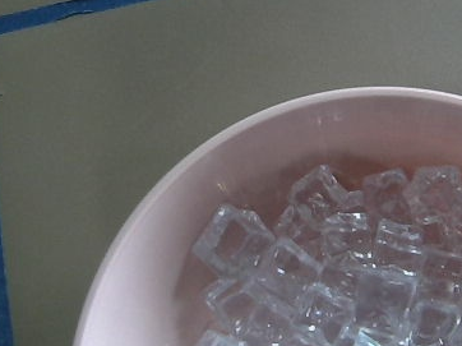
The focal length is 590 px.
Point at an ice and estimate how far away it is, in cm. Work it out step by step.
Location: (232, 241)
Edge pixels: (208, 224), (258, 259)
Span in the image = √((258 − 208)² + (259 − 224)²) = 61 px
Real span ≈ 2.5 cm
Distance = focal length × real span / span in the image = 590 × 2.5 / 61 = 24.2 cm
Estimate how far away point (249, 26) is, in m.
0.31
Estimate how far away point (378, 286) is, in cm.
23.6
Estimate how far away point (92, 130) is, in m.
0.31
